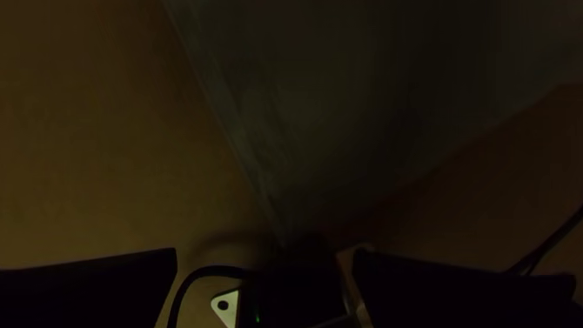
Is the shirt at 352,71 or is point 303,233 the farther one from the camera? I think point 303,233.
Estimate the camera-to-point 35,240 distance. 15.9cm from the camera.
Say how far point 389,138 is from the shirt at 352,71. About 4.2cm, straight-line.
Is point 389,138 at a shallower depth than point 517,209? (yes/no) yes
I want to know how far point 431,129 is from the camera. Its depth is about 16.4cm.
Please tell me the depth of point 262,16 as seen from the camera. 13.9cm from the camera.
